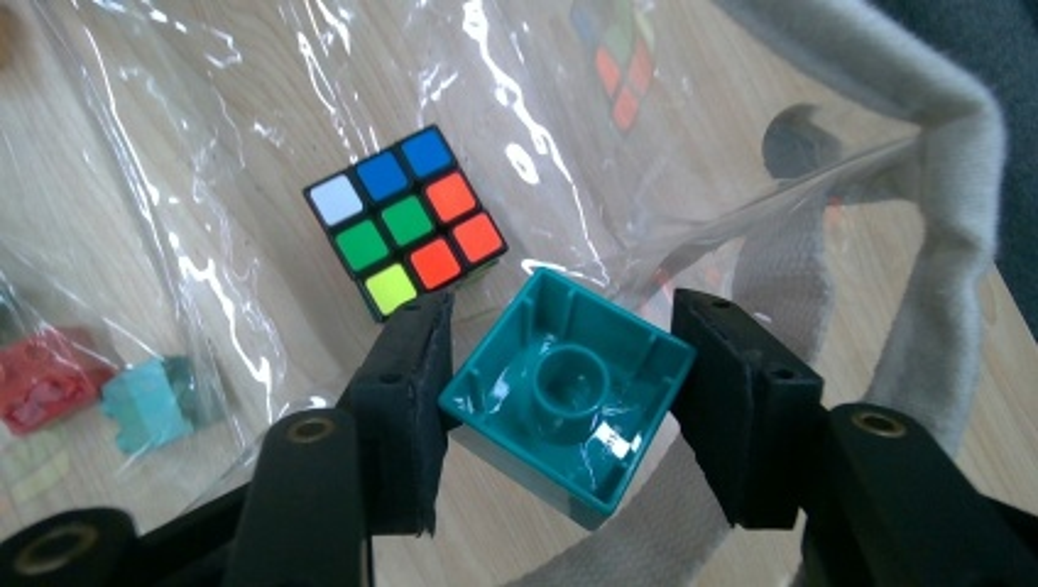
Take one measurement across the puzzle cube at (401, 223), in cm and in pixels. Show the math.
Real size ≈ 5.2 cm
Edges: (342, 255), (469, 187)
Apparent size = √((469 - 342)² + (255 - 187)²) = 144 px
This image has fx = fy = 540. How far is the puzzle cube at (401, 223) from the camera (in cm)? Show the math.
Depth = focal length × real size / apparent size = 540 × 5.2 / 144 = 19.5 cm
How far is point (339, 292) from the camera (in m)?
0.24
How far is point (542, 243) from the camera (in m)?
0.26
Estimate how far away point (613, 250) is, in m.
0.27
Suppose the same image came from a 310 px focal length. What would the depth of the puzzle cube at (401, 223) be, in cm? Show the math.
Depth = focal length × real size / apparent size = 310 × 5.2 / 144 = 11.2 cm
